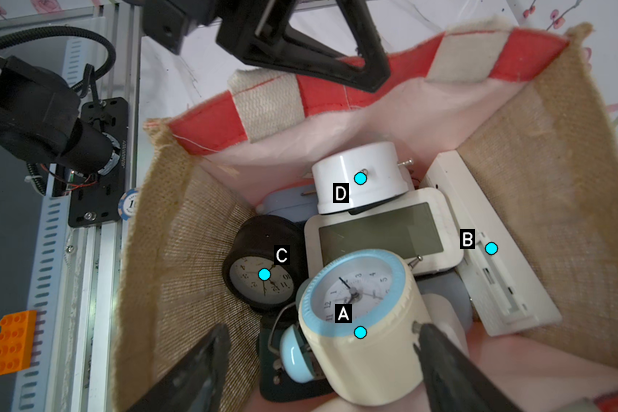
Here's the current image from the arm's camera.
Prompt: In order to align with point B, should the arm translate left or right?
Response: Right

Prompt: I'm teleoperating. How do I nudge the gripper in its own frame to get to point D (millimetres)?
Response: 28 millimeters to the right / 17 millimeters up / 118 millimeters forward

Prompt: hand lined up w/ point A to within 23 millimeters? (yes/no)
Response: No

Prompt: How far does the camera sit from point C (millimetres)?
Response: 239 millimeters

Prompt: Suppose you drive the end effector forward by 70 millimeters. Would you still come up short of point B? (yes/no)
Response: Yes

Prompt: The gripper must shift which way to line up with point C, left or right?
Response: Left

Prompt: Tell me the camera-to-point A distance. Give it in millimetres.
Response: 133 millimeters

